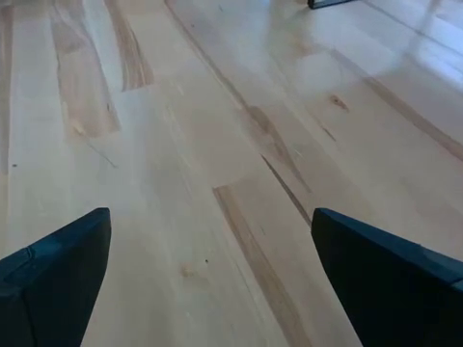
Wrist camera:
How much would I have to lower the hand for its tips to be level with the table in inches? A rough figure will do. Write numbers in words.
Three inches.
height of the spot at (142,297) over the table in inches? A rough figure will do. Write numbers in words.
Zero inches.
